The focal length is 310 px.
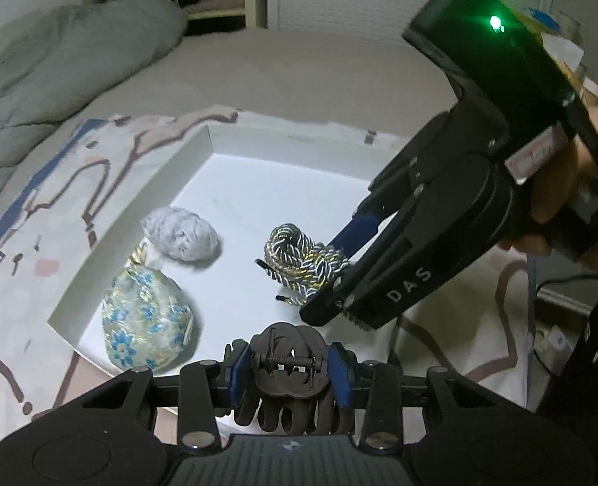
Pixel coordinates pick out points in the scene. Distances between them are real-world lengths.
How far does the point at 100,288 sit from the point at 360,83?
0.657 m

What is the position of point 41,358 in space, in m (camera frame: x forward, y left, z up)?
(0.220, 0.264, -0.109)

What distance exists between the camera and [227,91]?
0.605 meters

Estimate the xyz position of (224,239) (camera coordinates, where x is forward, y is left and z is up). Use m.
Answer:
(0.318, 0.077, 0.004)

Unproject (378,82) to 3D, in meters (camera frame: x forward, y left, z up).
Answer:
(0.654, -0.187, 0.385)

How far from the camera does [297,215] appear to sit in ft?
1.121

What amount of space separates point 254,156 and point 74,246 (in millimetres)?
264

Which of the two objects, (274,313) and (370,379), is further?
(274,313)

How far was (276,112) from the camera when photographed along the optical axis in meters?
0.541

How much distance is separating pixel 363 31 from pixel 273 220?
3.064 ft

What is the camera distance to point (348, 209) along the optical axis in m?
0.350

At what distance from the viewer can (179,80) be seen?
0.663 metres

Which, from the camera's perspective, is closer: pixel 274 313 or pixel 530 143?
pixel 530 143

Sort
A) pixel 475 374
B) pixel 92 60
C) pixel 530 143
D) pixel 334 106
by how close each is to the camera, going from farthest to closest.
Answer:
pixel 92 60 > pixel 334 106 > pixel 475 374 > pixel 530 143

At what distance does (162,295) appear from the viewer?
0.237 metres

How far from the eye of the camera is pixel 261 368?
133mm

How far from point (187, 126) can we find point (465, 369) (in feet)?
1.585

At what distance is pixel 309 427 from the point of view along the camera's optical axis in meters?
0.122

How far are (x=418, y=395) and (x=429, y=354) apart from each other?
16.6 cm

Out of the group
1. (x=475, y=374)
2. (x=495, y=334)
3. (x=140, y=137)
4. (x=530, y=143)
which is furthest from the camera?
(x=140, y=137)

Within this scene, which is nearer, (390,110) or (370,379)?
(370,379)

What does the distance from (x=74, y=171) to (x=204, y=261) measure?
0.328 meters

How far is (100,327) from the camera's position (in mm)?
246
